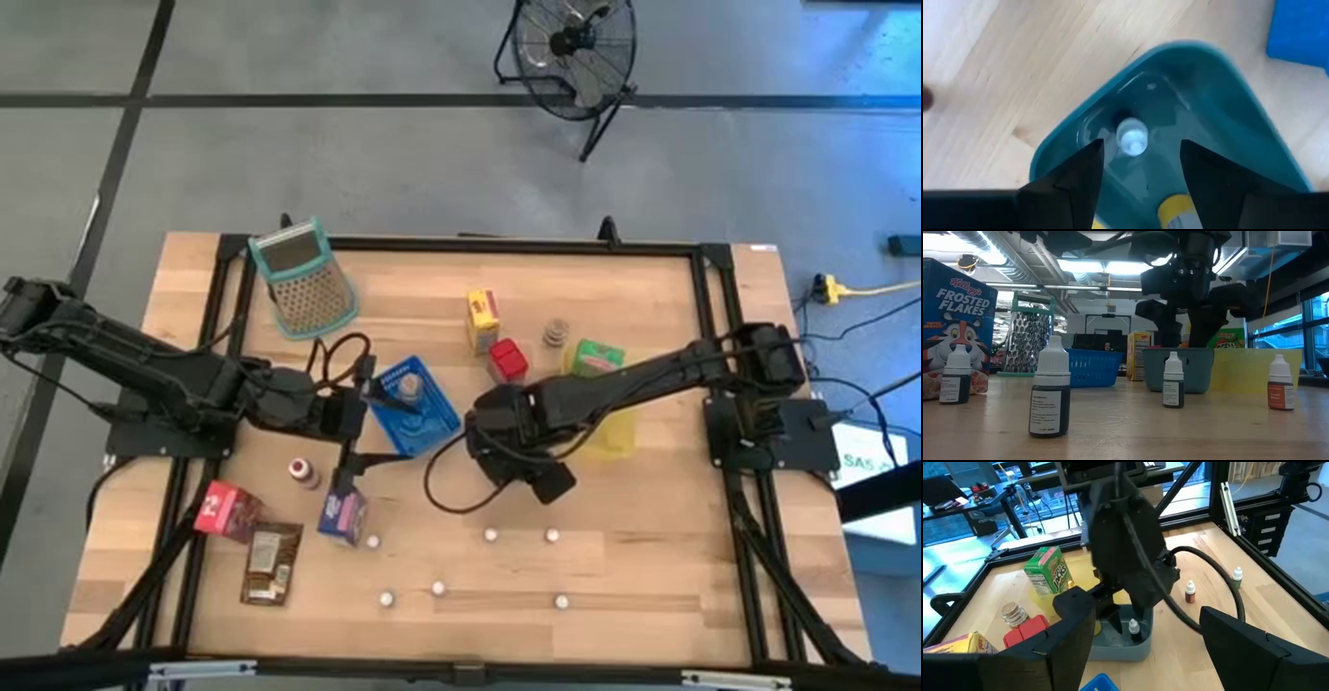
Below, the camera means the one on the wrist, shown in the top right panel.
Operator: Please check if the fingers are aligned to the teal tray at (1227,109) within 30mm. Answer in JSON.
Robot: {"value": false}
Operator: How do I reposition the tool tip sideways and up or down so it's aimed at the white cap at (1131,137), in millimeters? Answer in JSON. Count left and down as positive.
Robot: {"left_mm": 7, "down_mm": -8}
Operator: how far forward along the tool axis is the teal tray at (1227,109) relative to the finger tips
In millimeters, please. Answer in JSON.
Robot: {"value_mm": 12}
